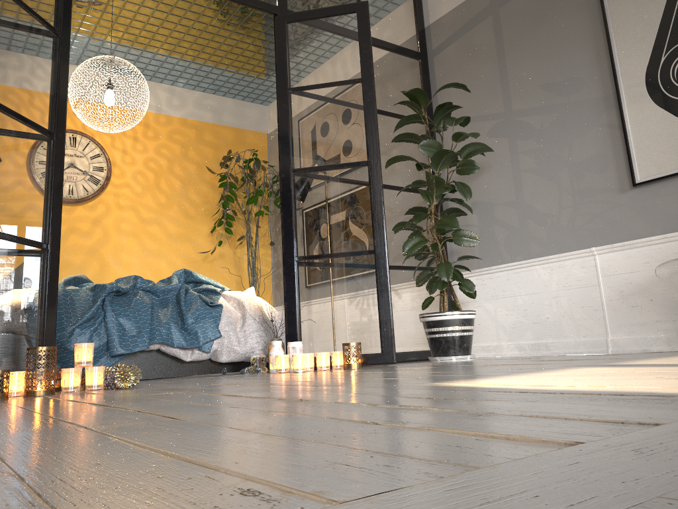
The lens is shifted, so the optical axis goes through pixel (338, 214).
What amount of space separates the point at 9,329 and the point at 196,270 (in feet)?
11.7

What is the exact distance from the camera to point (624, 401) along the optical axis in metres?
0.95

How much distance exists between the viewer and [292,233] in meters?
3.59

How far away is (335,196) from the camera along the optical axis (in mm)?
3600

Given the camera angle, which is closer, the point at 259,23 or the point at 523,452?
the point at 523,452

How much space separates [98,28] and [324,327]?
11.5ft

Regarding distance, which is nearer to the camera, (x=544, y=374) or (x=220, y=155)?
(x=544, y=374)

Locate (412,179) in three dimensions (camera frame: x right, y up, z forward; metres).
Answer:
(0.55, 0.26, 4.35)

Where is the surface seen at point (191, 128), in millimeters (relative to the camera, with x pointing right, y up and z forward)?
(-1593, 924, 6336)

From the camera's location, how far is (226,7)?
495cm

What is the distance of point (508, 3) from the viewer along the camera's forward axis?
4094 mm

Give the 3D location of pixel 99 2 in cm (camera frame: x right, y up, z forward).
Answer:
(-195, 173, 478)

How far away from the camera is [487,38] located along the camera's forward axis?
13.9 ft

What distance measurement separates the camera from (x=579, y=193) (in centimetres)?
352

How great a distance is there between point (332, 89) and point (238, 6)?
1725mm

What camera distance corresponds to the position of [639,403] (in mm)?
924

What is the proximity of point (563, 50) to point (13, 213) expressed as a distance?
3.23 m

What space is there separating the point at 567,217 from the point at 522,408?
2.88 m

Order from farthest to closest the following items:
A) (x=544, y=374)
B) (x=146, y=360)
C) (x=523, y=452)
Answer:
(x=146, y=360), (x=544, y=374), (x=523, y=452)

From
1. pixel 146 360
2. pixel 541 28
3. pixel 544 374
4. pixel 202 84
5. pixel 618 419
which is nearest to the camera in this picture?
pixel 618 419

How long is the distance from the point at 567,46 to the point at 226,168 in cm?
343

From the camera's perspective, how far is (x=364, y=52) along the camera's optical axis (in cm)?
376
